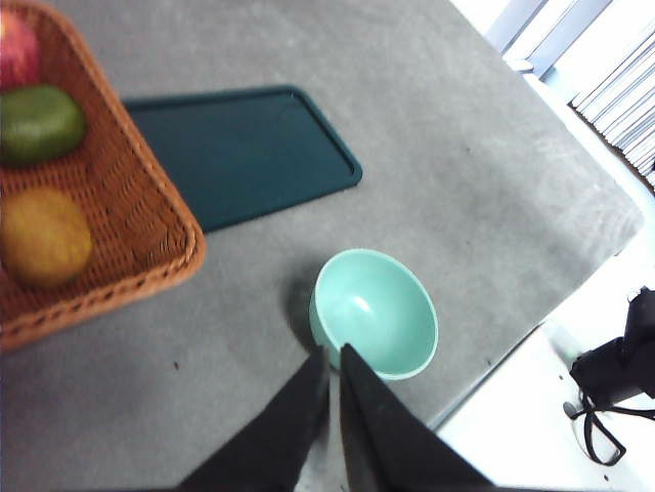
find the forward offset of the red apple near <18, 45> from the fingertips along the approach axis
A. 0.278m B. 0.411m

A.

find the forward offset of the green fruit near <42, 122> from the fingertips along the approach axis
A. 0.253m B. 0.142m

A.

find the forward offset of the wicker basket near <148, 240> from the fingertips along the approach axis
A. 0.238m B. 0.114m C. 0.055m D. 0.496m

A.

Which side of the fingers is the wicker basket near <148, 240> on, and how far over?
A. left 0.147m B. right 0.147m

A.

Compute the lateral displacement of the green fruit near <42, 122> from the center of the fingertips.
A. left 0.219m B. right 0.219m

A.

What lateral and vertical jog brings the TCP onto the line toward the red apple near <18, 45>?
A. right 0.241m, then up 0.091m B. left 0.241m, then up 0.091m C. right 0.241m, then down 0.091m D. left 0.241m, then down 0.091m

B.

in gripper frame, up/down to the green fruit near <42, 122>?
A. up 0.036m B. down 0.036m

A.

